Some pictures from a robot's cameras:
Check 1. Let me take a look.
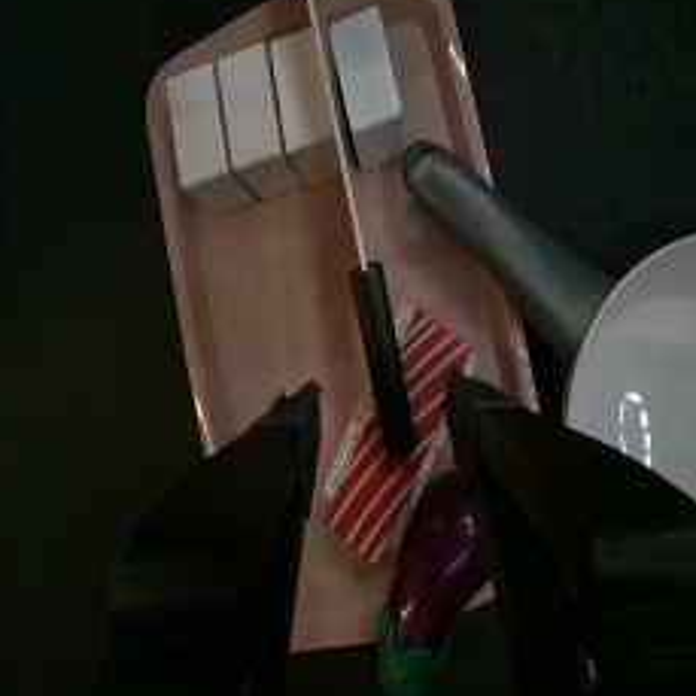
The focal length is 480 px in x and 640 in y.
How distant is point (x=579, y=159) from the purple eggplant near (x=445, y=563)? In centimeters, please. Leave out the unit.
14.0
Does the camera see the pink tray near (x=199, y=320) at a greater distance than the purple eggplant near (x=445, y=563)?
yes
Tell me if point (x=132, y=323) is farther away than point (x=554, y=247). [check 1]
yes
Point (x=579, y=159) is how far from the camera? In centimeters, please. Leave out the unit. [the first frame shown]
20.3
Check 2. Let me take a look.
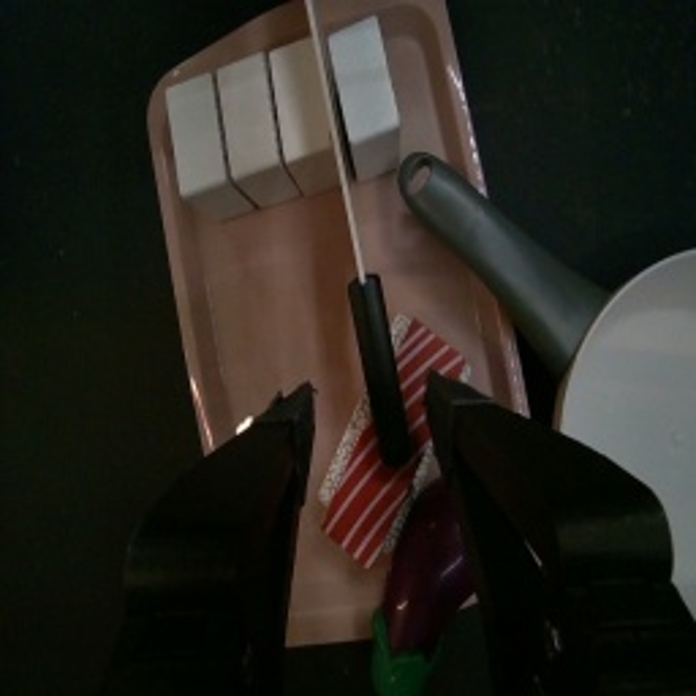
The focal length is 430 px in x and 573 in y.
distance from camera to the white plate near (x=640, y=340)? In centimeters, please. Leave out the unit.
17.5
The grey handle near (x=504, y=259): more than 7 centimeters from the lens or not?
yes
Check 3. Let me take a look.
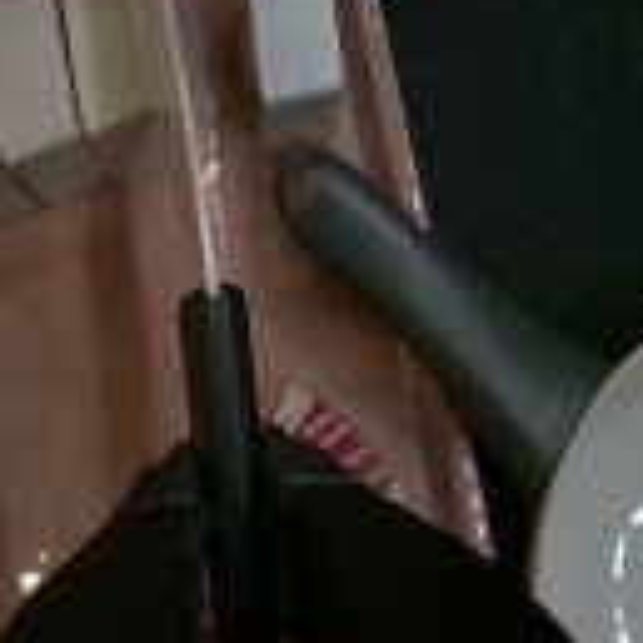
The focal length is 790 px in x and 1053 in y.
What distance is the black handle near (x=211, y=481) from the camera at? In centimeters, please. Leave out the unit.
11.8
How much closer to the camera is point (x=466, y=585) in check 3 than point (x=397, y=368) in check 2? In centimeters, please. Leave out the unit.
7.7
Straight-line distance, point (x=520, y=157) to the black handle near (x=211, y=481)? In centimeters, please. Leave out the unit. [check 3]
14.2
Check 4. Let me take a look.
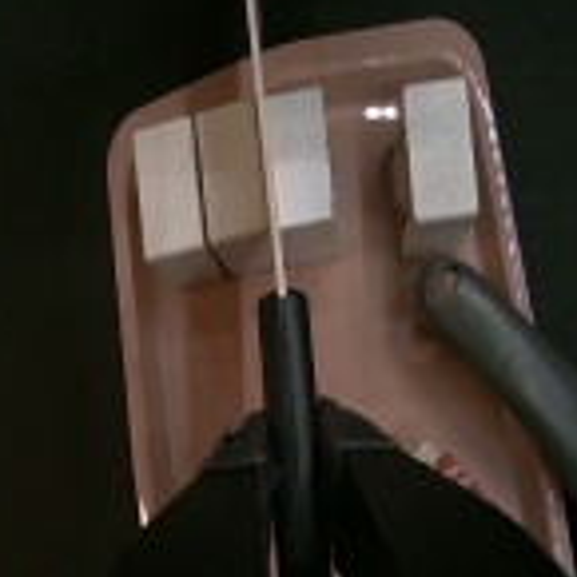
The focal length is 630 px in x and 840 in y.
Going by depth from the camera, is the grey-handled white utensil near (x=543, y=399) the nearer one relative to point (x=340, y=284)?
yes
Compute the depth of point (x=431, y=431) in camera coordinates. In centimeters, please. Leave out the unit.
22.1
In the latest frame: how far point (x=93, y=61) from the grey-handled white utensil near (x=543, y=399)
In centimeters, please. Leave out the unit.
20.9
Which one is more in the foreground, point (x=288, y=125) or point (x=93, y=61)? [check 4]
point (x=288, y=125)
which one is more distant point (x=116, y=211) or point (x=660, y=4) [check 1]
point (x=116, y=211)
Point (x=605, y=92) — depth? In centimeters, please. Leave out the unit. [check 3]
23.2
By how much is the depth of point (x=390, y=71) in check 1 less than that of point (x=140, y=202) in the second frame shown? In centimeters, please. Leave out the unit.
4.1
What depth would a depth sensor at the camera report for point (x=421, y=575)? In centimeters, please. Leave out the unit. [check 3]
9.1
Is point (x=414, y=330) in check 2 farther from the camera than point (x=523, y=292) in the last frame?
no
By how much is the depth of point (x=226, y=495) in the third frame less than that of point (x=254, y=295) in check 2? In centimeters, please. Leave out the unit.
9.4
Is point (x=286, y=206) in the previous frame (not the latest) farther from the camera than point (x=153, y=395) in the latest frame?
no
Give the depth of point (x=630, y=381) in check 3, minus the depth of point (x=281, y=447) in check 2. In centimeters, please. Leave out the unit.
10.1
